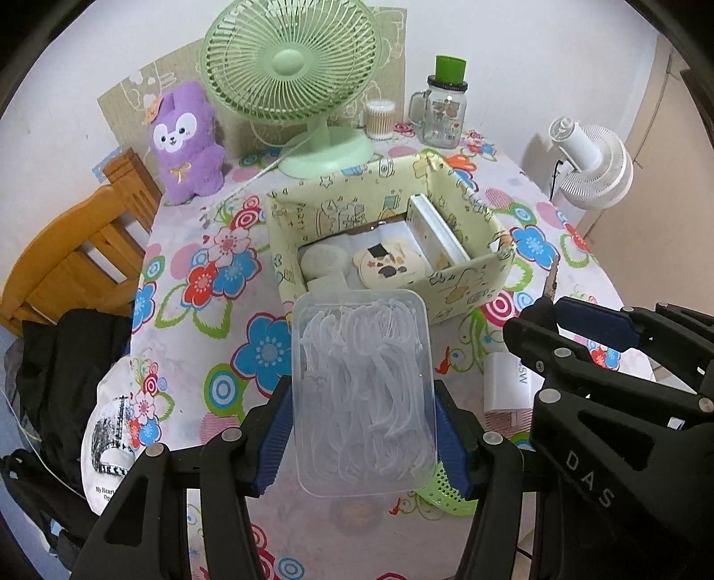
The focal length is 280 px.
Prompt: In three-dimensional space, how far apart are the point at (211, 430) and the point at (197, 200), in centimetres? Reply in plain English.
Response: Looks like 40.1 centimeters.

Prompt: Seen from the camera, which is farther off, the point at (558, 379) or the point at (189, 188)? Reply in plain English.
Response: The point at (189, 188).

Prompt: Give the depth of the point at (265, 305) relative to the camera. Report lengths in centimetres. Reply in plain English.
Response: It's roughly 30.0 centimeters from the lens.

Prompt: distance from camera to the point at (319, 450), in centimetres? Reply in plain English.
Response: That's 9.8 centimeters.

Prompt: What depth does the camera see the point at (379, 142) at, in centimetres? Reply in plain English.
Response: It's roughly 45.5 centimeters from the lens.

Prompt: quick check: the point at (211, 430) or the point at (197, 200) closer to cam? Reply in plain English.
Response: The closer one is the point at (211, 430).

